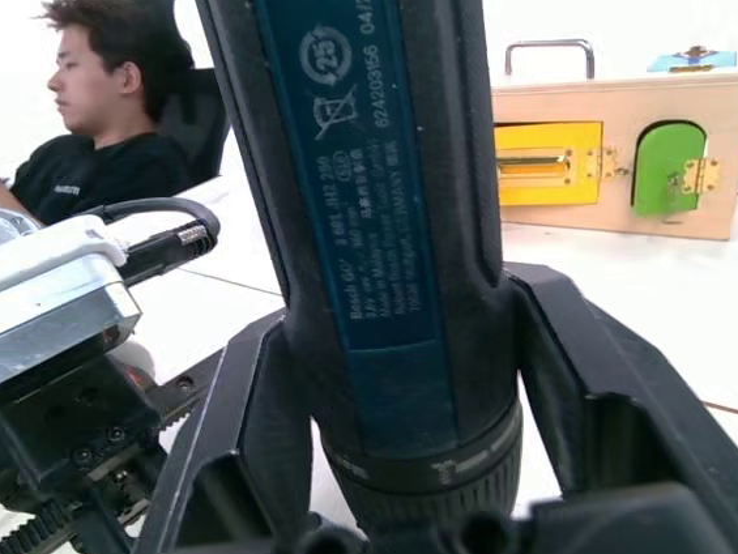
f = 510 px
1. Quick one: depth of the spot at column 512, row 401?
8.4 cm
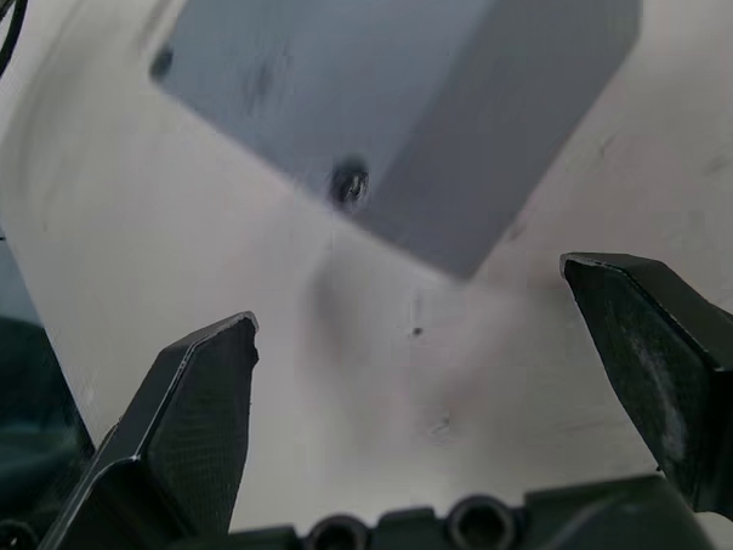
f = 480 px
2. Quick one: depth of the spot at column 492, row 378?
10.8 cm
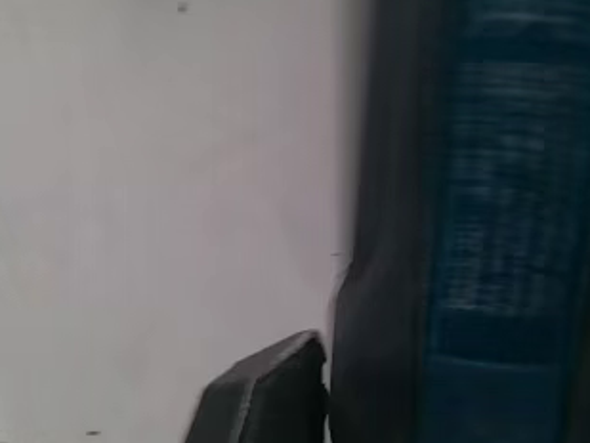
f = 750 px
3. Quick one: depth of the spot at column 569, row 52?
7.0 cm
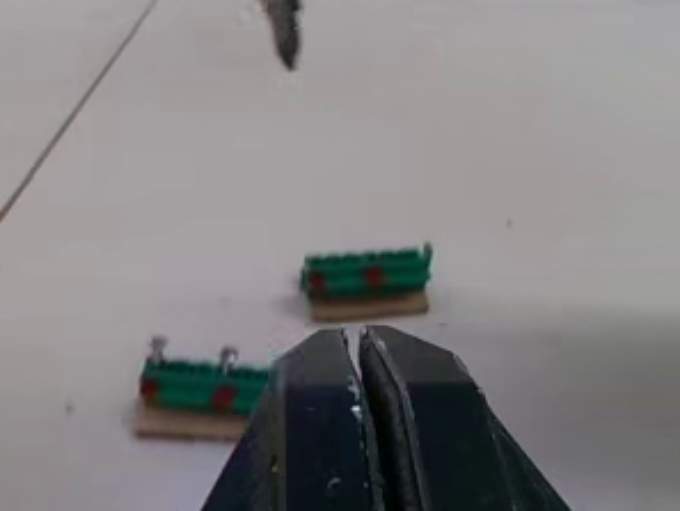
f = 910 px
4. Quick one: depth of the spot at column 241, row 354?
30.5 cm
